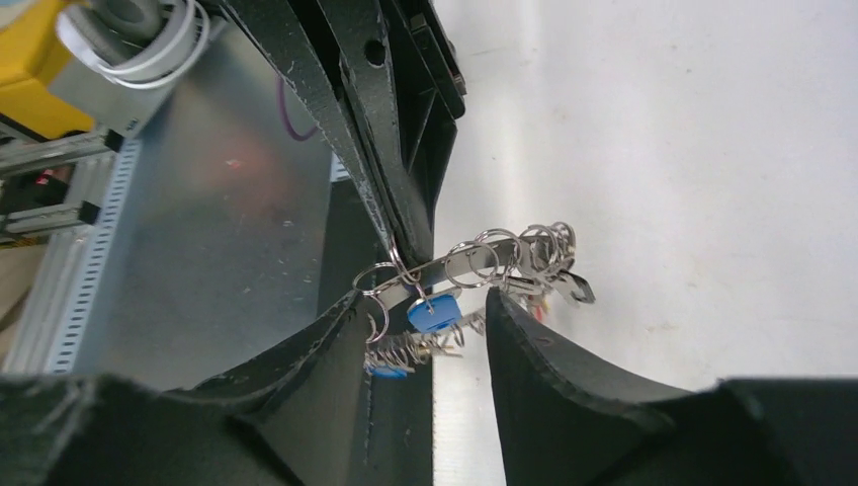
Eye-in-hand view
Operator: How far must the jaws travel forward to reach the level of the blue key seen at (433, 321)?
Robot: About 0.9 cm.
